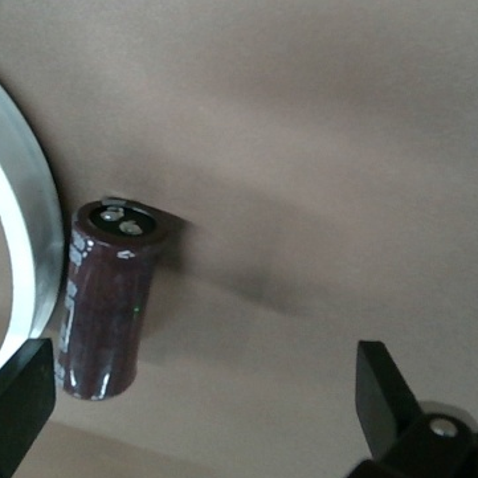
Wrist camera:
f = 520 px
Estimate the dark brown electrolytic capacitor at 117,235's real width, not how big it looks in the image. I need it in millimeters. 25 mm.
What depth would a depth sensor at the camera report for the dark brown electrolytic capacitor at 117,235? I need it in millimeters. 155 mm.
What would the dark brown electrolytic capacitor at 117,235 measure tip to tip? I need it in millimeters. 66 mm.
